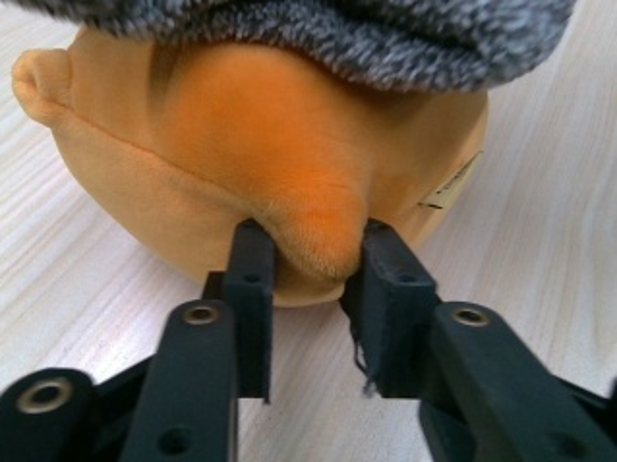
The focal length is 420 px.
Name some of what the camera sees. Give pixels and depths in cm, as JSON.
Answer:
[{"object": "grey cloth", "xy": [329, 28], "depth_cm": 9.1}, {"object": "orange plush", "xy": [252, 122], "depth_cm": 9.8}]

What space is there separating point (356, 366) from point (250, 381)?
6.9 cm

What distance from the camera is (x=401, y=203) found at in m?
0.107

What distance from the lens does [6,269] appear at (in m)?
0.166

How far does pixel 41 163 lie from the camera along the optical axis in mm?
202

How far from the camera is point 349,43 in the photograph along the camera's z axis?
0.091 metres

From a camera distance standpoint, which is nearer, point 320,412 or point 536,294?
point 320,412

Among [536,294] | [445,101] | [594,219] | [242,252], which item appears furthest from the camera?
[594,219]

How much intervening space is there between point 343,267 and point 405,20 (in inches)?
2.09

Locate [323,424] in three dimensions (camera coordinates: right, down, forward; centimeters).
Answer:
(0.5, 6.1, 13.3)

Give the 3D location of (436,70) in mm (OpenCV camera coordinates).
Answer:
(27, -34, 90)

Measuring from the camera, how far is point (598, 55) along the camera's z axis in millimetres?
251

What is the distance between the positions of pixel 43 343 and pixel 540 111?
0.250 metres

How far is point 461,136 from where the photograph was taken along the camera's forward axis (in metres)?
0.127

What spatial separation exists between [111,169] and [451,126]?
0.092 m

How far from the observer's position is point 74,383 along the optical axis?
0.189ft

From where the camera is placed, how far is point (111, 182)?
106 mm

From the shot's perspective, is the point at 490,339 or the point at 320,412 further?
the point at 320,412
